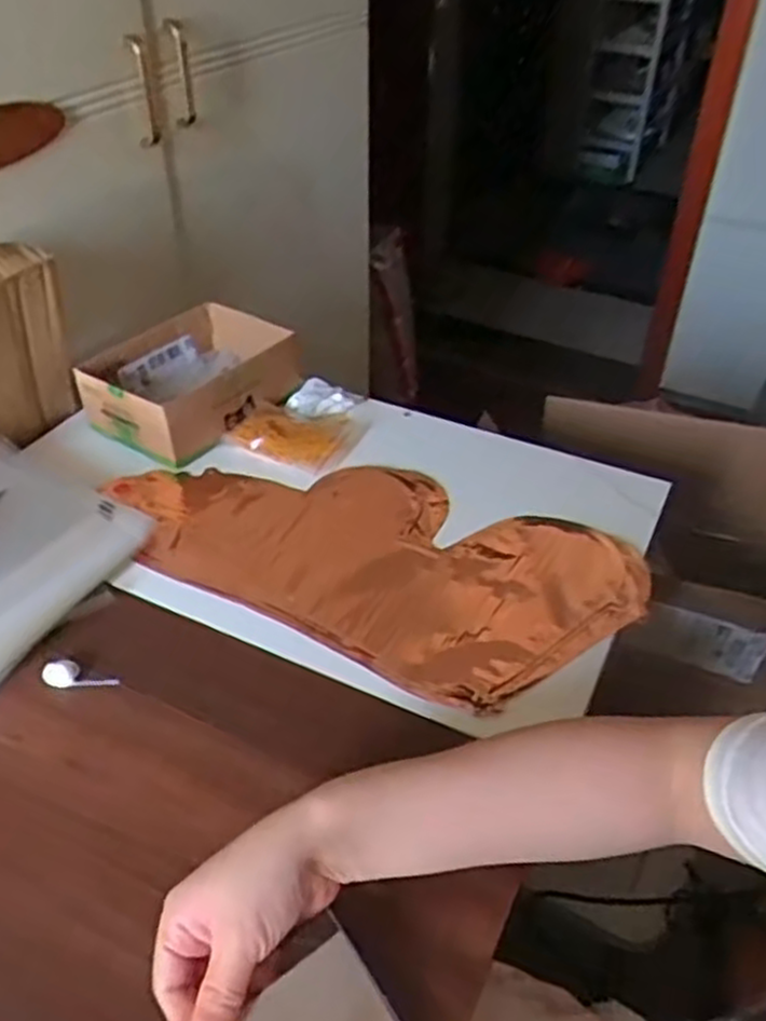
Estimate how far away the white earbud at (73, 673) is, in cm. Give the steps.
Edges: (41, 680), (119, 680)
Real span: about 5.5 cm
Span in the image = 119 - 41 = 78 px
Focal length: about 800 px
Distance = focal length * real span / span in the image = 800 * 5.5 / 78 = 56.4 cm
